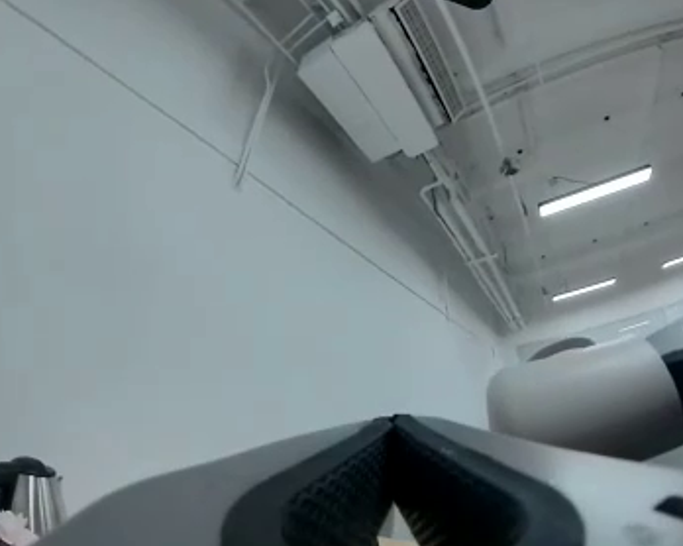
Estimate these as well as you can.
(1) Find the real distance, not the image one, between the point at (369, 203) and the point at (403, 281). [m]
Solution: Approximately 0.67 m.
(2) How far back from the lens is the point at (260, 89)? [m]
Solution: Approximately 1.52 m.
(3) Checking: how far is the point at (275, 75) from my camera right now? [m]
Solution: Approximately 1.55 m.
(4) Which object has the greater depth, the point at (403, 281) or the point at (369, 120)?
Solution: The point at (403, 281).
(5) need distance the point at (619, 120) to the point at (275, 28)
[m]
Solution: Approximately 3.36 m.
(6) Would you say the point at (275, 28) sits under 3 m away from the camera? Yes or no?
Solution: Yes.
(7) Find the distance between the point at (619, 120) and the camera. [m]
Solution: Approximately 2.12 m.
